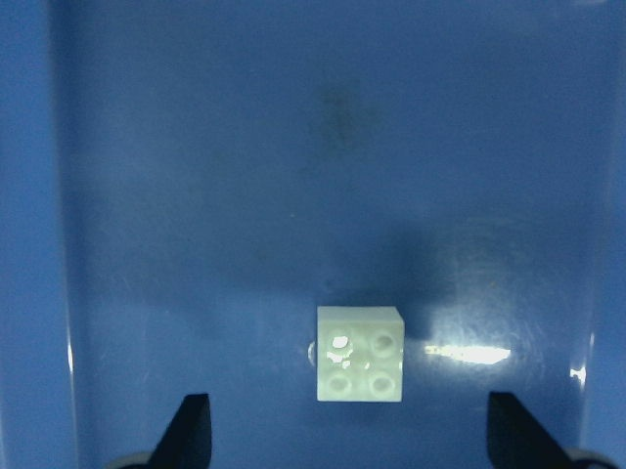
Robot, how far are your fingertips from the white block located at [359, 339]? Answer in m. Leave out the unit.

0.024

